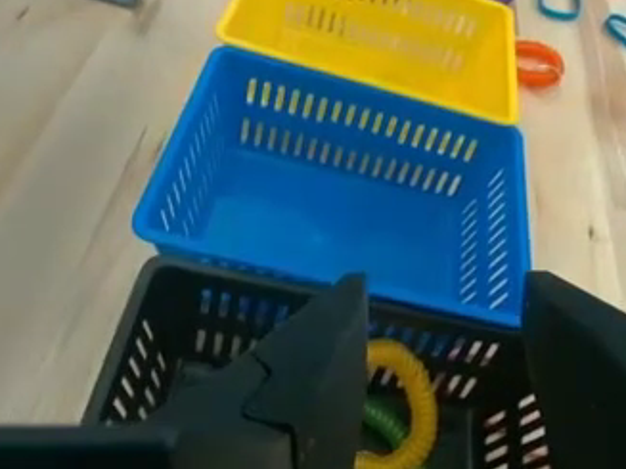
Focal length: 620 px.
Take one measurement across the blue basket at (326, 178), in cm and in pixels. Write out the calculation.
Real size ≈ 15.2 cm
Opposite edges: (169, 143), (527, 227)
Size in the image = √((527 - 169)² + (227 - 143)²) = 368 px
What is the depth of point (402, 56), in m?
0.402
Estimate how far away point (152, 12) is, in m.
0.376
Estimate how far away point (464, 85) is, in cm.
39.2
